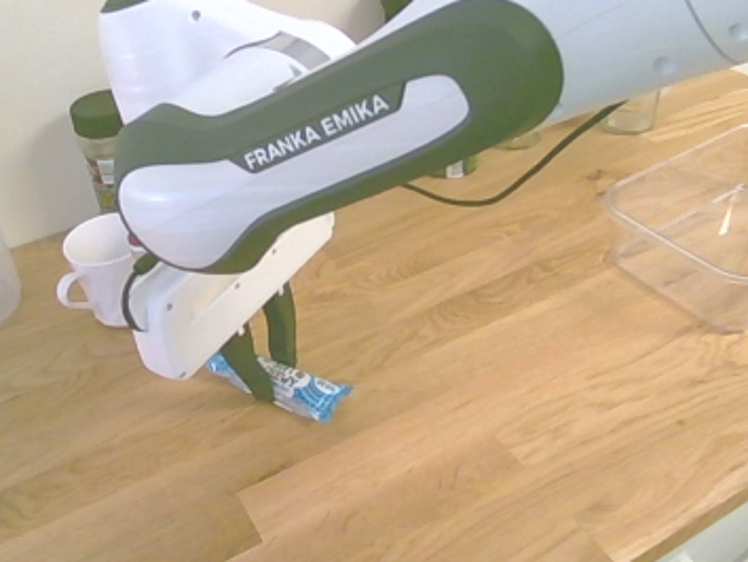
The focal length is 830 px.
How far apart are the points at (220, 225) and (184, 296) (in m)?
0.168
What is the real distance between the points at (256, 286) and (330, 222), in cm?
9.5
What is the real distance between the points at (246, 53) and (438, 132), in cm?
17.0
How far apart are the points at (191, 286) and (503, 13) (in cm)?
32.5
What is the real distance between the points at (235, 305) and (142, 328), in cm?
7.5
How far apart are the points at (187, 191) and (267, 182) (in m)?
0.044
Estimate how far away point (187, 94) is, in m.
0.438
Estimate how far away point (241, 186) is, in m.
0.396
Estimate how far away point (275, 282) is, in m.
0.646
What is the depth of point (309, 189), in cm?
38.4
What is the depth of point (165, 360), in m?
0.568
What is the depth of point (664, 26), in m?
0.313
